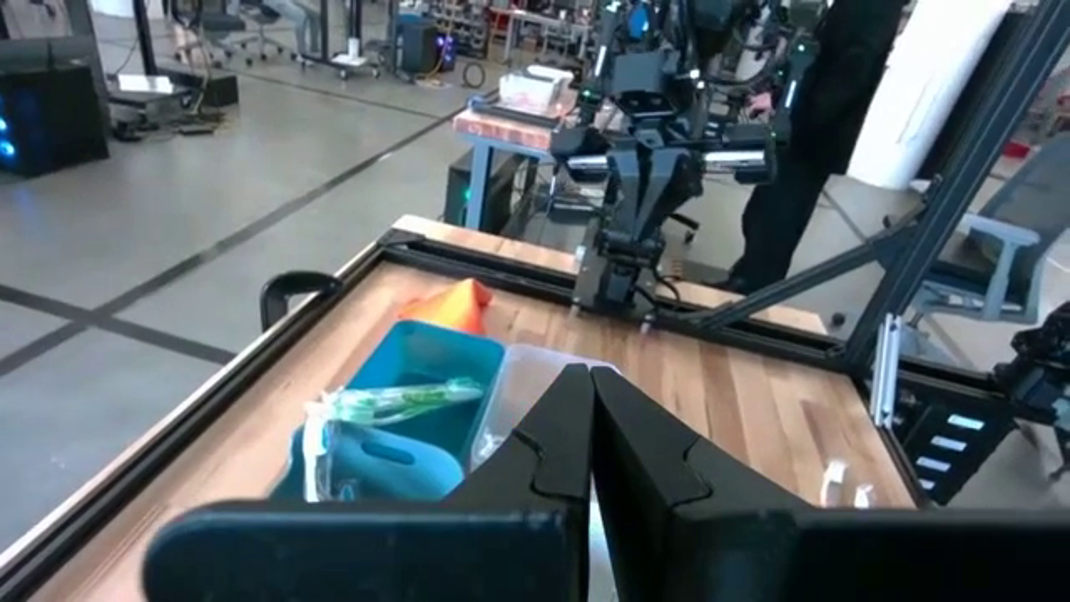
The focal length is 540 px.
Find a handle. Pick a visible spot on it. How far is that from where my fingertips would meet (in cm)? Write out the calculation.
Where the fingertips would meet: pixel (588, 400), depth ≈ 11.0 cm
Handle: pixel (295, 283), depth ≈ 68.5 cm
Ahead = object depth - fingertip depth = 68.5 - 11.0 = 57.5 cm
Right of the fingertips ≈ -31.9 cm
Down from the fingertips ≈ -4.7 cm
Total distance = √(ahead² + right² + down²) = √(57.5² + (-31.9)² + (-4.7)²) = 65.9 cm
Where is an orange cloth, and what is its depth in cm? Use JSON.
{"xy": [452, 310], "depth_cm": 65.6}
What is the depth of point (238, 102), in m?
4.310
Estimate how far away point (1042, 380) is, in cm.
74.0
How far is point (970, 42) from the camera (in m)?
4.375
